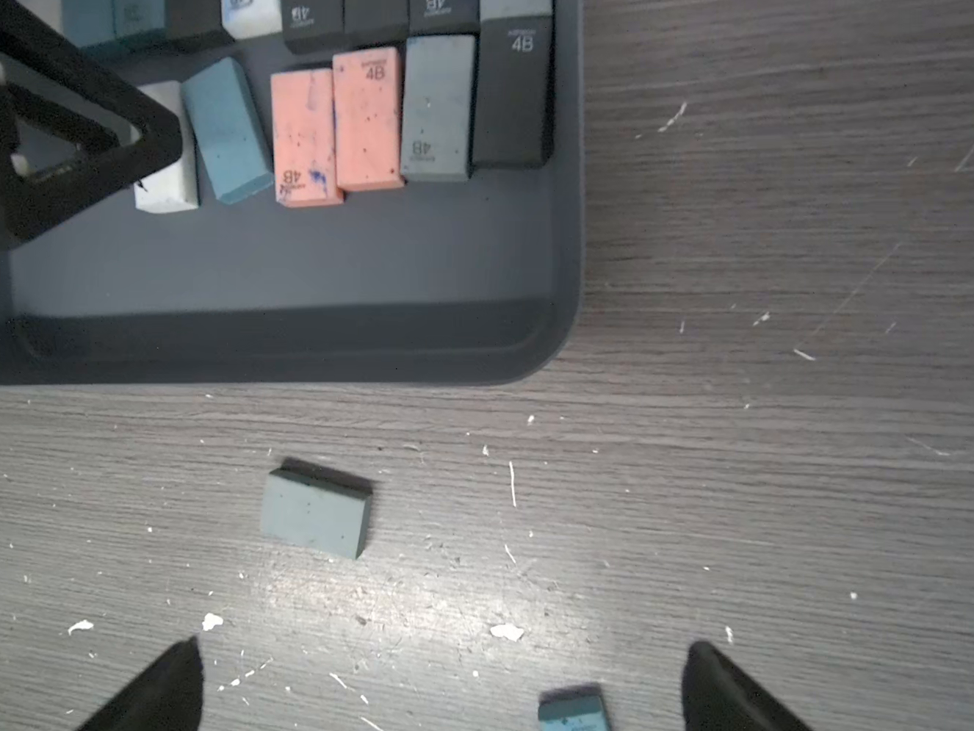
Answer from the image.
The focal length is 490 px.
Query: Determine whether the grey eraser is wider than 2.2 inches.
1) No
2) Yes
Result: 1) No
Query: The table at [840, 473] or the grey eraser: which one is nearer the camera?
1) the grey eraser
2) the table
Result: 2) the table
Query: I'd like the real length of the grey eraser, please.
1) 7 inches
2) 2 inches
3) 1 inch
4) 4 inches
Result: 2) 2 inches
